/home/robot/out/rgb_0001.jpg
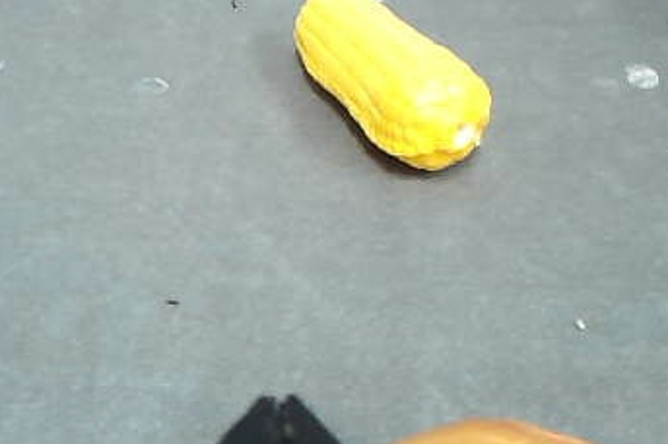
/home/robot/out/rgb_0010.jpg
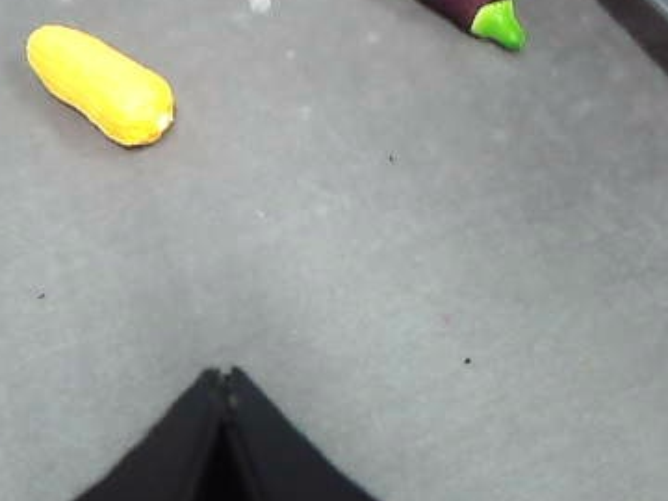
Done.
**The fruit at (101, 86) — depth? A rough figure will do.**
about 51 cm

